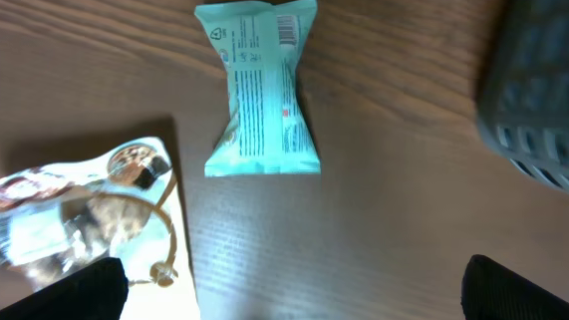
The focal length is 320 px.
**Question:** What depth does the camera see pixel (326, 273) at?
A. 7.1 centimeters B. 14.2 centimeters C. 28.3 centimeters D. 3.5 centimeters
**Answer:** C. 28.3 centimeters

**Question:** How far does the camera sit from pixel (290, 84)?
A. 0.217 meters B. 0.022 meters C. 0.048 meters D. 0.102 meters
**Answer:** A. 0.217 meters

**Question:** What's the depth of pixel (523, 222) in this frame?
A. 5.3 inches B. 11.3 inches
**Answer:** B. 11.3 inches

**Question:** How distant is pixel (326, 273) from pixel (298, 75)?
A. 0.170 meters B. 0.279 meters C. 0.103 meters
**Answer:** A. 0.170 meters

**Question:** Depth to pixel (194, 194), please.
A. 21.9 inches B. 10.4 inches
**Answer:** B. 10.4 inches

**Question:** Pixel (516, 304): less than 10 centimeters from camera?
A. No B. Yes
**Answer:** B. Yes

